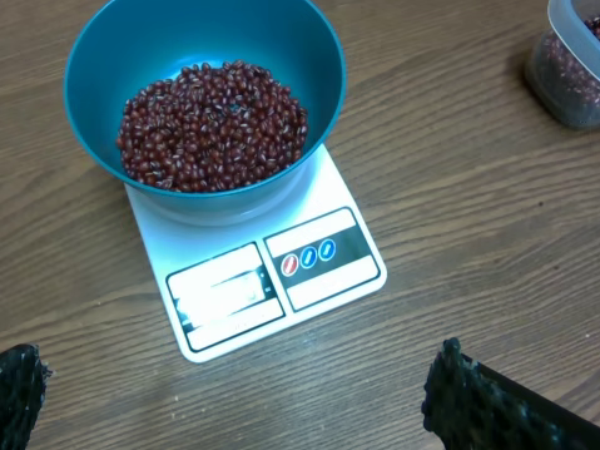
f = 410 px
* **lateral move to align with the blue bowl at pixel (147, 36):** 3 inches to the left
* **the white scale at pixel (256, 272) depth:** 11 inches
* **forward end effector travel left to the blue bowl:** 10 inches
